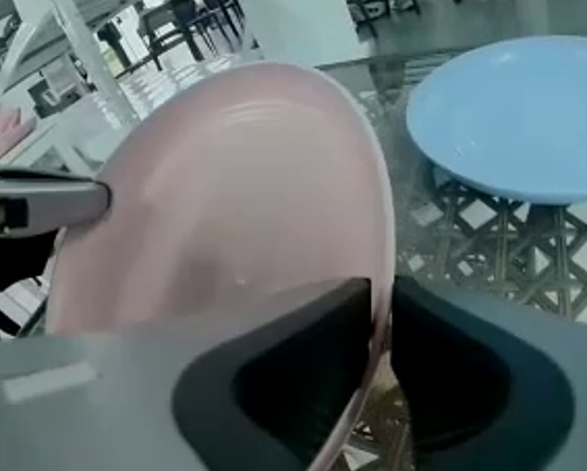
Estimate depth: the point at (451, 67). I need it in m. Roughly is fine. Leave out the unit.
0.27
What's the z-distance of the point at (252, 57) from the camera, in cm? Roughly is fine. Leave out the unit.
90
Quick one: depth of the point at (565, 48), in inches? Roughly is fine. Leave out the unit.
8
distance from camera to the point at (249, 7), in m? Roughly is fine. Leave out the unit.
0.75
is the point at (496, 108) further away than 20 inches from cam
no
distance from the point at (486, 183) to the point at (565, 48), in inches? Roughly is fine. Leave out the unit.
9
